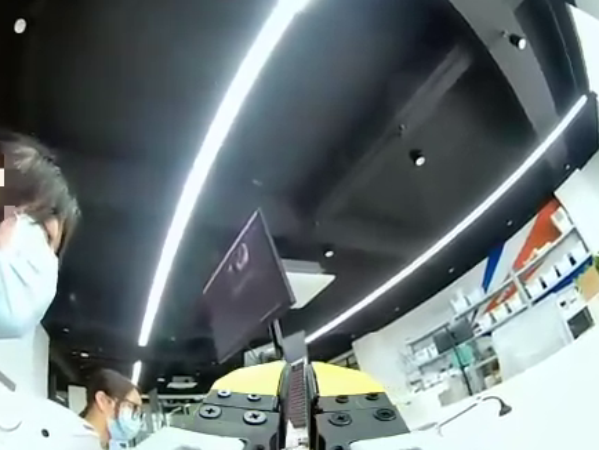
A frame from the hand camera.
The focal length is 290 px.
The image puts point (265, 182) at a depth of 2.95 m.
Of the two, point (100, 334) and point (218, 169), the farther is point (100, 334).
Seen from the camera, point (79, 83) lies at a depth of 1.74 m.
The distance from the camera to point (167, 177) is 2.66 m.
